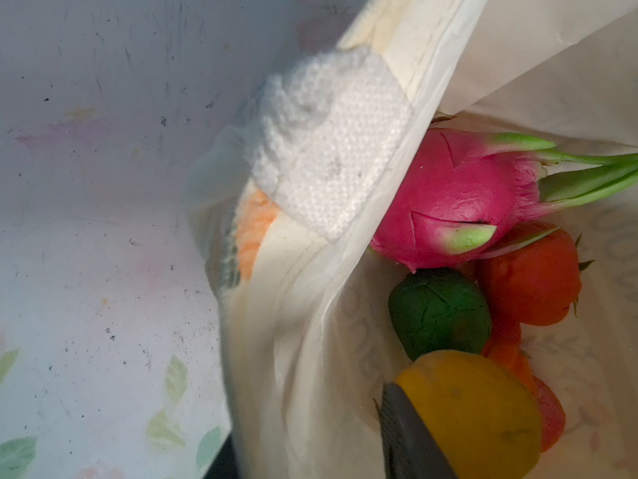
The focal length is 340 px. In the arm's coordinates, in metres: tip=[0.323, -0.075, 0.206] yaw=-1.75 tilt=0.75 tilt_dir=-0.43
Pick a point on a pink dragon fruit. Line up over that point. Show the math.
Pink dragon fruit: pixel (476, 185)
Where the gripper would land: (267, 331)
Offset right in the image: about 0.090 m
Offset up in the image: about 0.077 m
Image right, in the arm's axes = (cos(yaw), sin(yaw)) = (cos(-1.75), sin(-1.75)) = (-0.178, -0.984)
Image up, in the arm's axes = (-sin(yaw), cos(yaw)) = (0.984, -0.178)
Move = offset right * image right + offset up * image up = 0.090 * (-0.178, -0.984) + 0.077 * (0.984, -0.178) = (0.060, -0.102) m
Target = tip + move = (0.323, -0.075) + (0.060, -0.102) = (0.383, -0.177) m
Distance to move = sqrt(0.060^2 + (-0.102)^2) = 0.118 m
Lined up before moving (within 0.02 m)? 0.118 >= 0.02, so no
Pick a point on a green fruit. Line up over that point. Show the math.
Green fruit: pixel (436, 302)
Where the gripper would land: (267, 331)
Offset right in the image: about 0.085 m
Offset up in the image: about 0.024 m
Image right, in the arm's axes = (cos(yaw), sin(yaw)) = (cos(-1.75), sin(-1.75)) = (-0.178, -0.984)
Image up, in the arm's axes = (-sin(yaw), cos(yaw)) = (0.984, -0.178)
Move = offset right * image right + offset up * image up = 0.085 * (-0.178, -0.984) + 0.024 * (0.984, -0.178) = (0.008, -0.088) m
Target = tip + move = (0.323, -0.075) + (0.008, -0.088) = (0.331, -0.163) m
Distance to move = sqrt(0.008^2 + (-0.088)^2) = 0.088 m
Lined up before moving (within 0.02 m)? 0.088 >= 0.02, so no
